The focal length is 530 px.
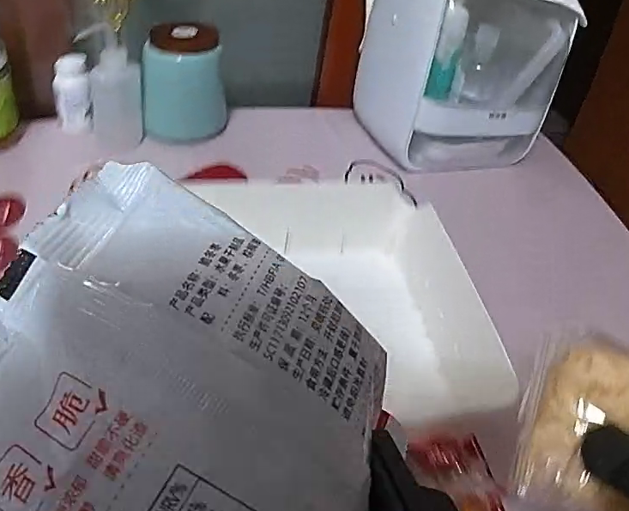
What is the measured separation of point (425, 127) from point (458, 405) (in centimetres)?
33.4

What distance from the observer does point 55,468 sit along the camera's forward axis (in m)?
0.068

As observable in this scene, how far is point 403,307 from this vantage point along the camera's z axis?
507 mm

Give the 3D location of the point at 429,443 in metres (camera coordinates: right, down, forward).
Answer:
(0.083, 0.127, 0.345)

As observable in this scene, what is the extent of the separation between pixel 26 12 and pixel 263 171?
377 mm

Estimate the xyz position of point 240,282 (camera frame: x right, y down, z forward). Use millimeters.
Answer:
(-14, 5, 101)

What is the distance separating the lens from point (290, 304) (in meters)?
0.106

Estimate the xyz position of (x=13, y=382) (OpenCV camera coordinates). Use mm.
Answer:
(-46, 19, 71)

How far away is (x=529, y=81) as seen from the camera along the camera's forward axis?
0.631 m

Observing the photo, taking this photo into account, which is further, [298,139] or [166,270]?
[298,139]

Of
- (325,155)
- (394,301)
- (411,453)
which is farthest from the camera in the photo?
(325,155)

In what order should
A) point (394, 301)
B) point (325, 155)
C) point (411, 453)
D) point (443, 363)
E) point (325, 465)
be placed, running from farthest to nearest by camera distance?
point (325, 155), point (394, 301), point (443, 363), point (411, 453), point (325, 465)

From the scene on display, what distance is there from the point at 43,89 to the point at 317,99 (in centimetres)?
40.2

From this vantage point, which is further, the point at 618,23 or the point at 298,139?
the point at 618,23

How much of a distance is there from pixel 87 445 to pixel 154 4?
26.53 inches

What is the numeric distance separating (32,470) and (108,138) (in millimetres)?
600

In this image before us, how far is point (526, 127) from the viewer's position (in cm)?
67.5

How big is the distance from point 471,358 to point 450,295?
0.060m

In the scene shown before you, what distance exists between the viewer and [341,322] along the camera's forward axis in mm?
115

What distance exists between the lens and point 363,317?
488mm

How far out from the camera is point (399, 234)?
0.530 meters

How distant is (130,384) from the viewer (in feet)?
0.266

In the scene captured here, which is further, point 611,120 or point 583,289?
point 611,120
